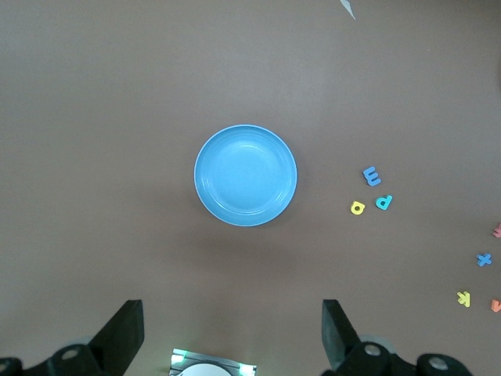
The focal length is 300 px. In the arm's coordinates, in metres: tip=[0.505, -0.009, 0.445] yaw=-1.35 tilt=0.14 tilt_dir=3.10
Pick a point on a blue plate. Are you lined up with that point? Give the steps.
Blue plate: at (246, 175)
Where the gripper would land: (255, 172)
Error right in the image ≈ -0.019 m
Error up in the image ≈ -0.007 m
Image right, in the arm's axes = (cos(yaw), sin(yaw)) = (cos(-1.35), sin(-1.35)) = (0.219, -0.976)
Image up, in the arm's axes = (-sin(yaw), cos(yaw)) = (0.976, 0.219)
Move = error right × image right + error up × image up = -0.019 × (0.219, -0.976) + (-0.007) × (0.976, 0.219) = (-0.011, 0.017) m
Goal = tip + move = (0.505, -0.009) + (-0.011, 0.017) = (0.494, 0.008) m
Length of the move = √((-0.011)² + 0.017²) = 0.02025 m
Lined up (within 0.02 m)? 0.02025 ≥ 0.02, so no
